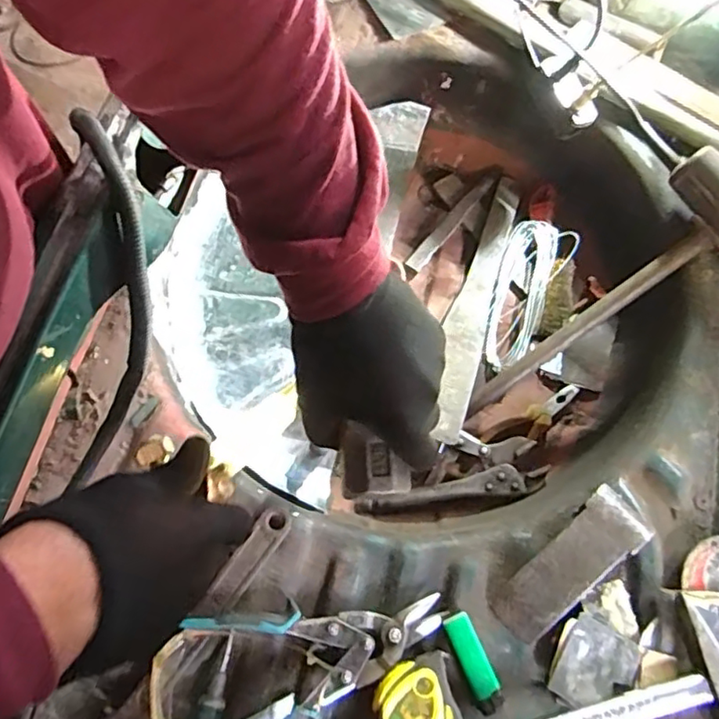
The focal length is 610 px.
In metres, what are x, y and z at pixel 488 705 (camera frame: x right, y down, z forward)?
(0.111, 0.297, 0.522)

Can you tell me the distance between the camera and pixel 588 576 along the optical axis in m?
0.542

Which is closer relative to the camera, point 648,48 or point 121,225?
point 121,225

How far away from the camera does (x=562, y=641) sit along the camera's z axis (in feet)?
1.780

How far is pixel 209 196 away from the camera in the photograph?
0.819 m

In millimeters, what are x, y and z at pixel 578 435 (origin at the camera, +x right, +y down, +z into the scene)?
(269, 94, 749)

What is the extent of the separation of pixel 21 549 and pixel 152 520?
56mm

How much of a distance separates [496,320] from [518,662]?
41.8 centimetres

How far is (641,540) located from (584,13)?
0.663 m

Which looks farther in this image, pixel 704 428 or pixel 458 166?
pixel 458 166

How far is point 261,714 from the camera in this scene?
0.513 meters

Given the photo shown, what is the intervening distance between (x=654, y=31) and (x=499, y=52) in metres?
0.190

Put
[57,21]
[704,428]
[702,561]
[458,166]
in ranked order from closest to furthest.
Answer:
[57,21] → [702,561] → [704,428] → [458,166]

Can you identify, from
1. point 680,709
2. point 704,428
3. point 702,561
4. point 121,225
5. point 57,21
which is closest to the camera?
point 57,21

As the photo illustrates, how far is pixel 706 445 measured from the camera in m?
0.623

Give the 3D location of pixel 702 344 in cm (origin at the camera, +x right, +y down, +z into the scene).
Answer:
(37.6, -1.7, 66.7)

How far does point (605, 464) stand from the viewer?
0.624m

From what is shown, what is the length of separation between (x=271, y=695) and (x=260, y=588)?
0.087m

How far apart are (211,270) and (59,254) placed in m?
0.412

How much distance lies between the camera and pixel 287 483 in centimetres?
69.4

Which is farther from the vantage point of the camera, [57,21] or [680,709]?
[680,709]

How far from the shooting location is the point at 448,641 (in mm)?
539

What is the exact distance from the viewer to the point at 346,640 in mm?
524
